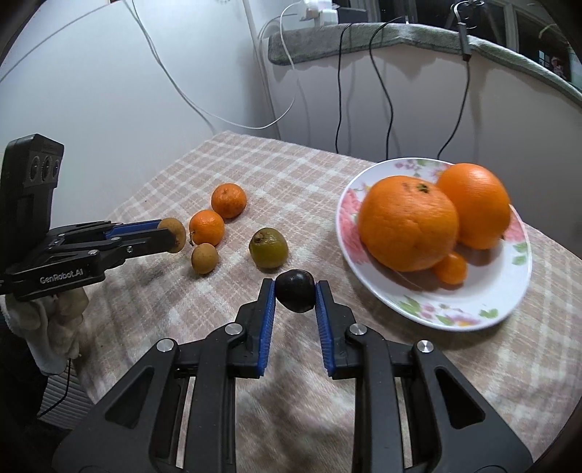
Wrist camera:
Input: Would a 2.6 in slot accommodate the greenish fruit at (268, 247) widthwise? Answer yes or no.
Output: yes
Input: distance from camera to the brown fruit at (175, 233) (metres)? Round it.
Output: Approximately 0.16 m.
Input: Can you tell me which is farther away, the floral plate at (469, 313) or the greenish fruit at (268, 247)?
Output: My answer is the greenish fruit.
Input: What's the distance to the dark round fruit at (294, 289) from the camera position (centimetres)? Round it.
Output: Approximately 11 cm.
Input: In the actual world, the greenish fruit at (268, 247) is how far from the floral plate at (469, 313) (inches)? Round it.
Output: Close to 6 in.
